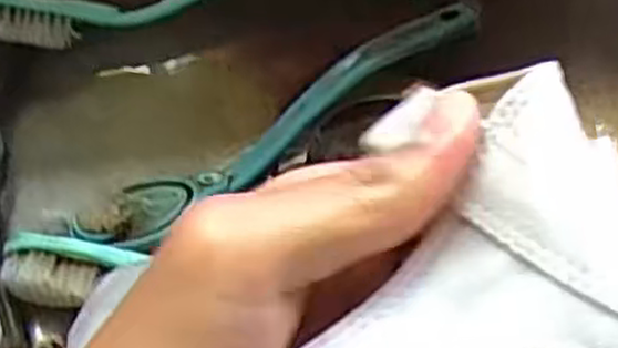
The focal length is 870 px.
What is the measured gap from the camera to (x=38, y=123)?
1.409 ft

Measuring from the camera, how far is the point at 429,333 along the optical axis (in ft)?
0.587

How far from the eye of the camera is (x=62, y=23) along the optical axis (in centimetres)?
44.6

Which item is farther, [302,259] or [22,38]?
[22,38]

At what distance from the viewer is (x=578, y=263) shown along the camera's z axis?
0.169m

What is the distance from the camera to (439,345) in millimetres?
177

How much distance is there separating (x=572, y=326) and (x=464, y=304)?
0.075ft

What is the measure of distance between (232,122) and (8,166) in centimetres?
11.0

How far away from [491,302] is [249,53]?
30.5 centimetres

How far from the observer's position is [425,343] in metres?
0.178

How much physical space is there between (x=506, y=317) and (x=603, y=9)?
0.302 metres

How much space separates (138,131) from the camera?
0.438 metres

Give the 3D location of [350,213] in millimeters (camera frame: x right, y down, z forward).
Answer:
(8, 8, 174)

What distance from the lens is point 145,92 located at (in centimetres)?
44.9

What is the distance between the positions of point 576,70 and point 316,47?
5.30 inches

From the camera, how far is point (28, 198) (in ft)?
1.347

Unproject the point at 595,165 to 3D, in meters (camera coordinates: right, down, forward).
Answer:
(0.061, -0.002, 0.183)

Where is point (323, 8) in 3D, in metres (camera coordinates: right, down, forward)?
(0.008, -0.088, 0.469)

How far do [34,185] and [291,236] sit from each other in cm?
27.5

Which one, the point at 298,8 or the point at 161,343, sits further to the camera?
the point at 298,8
